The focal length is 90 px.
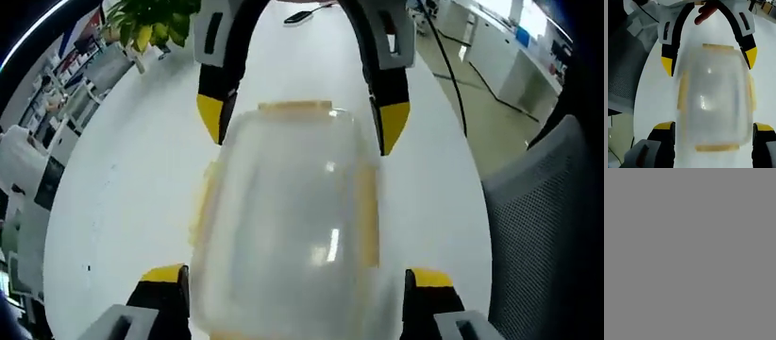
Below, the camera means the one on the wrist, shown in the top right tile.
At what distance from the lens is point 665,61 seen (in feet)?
0.435

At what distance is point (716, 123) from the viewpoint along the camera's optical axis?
0.542 ft

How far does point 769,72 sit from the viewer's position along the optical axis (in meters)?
0.184

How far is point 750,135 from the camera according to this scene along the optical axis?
0.138m

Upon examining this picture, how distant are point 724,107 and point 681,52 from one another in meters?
0.195

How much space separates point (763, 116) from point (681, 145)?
0.214m

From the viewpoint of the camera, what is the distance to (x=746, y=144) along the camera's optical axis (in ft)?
0.432

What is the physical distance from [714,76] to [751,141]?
0.188 meters

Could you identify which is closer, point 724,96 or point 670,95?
point 724,96

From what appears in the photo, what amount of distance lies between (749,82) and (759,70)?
6.3cm

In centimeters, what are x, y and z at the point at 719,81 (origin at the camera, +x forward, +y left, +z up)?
(19.6, -6.5, 0.7)

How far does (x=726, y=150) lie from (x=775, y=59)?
1.144 ft

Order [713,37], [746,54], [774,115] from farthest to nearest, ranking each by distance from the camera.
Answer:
[713,37] → [774,115] → [746,54]

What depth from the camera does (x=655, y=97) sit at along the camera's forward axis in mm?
208

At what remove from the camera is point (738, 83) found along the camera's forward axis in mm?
187

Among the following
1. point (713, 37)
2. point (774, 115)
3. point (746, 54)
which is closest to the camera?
point (746, 54)

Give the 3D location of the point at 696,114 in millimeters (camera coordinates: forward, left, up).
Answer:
(179, -8, -66)

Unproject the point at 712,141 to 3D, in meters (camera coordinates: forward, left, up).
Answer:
(0.152, -0.037, -0.125)

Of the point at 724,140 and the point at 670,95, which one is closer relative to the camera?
the point at 724,140

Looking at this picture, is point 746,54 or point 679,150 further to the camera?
point 679,150

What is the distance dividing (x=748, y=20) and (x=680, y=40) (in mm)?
97

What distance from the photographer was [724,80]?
0.194 metres

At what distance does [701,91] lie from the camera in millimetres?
194
